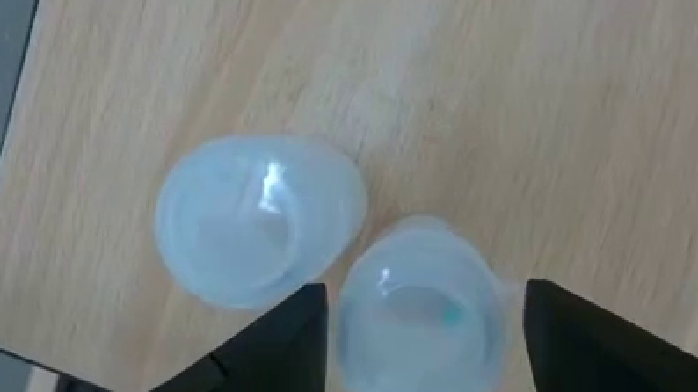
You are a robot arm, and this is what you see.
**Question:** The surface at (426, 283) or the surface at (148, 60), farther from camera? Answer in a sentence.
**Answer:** The surface at (148, 60) is the farther one.

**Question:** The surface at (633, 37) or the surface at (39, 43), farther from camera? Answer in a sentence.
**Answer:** The surface at (39, 43) is the farther one.

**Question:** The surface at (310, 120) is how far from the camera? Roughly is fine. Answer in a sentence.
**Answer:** I'd estimate 16 centimeters.

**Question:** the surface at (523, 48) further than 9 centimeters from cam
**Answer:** Yes.

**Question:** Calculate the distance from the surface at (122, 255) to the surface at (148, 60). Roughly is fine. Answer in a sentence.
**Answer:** It's about 6 centimeters.

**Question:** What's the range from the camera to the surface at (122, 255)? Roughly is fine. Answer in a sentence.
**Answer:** Its depth is about 17 centimeters.

